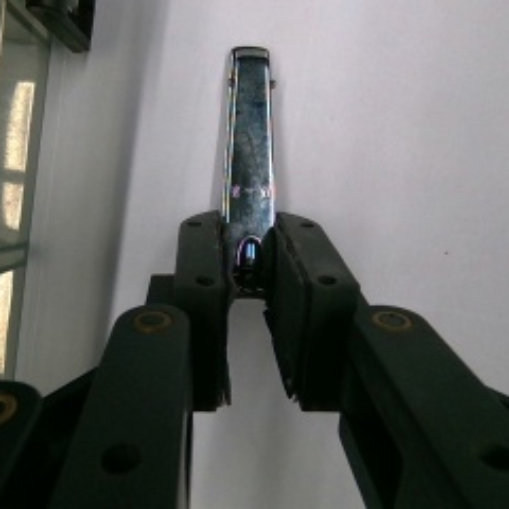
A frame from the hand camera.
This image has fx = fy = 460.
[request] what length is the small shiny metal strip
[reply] ~52 millimeters
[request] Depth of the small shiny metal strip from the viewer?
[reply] ~90 millimeters
